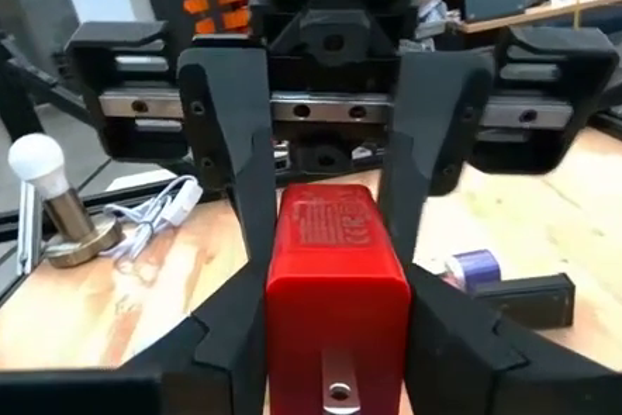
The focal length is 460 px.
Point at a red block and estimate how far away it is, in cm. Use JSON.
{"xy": [335, 289], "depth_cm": 8.3}
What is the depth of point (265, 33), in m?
0.16
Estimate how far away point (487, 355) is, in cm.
6.2
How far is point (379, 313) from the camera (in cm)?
8.5
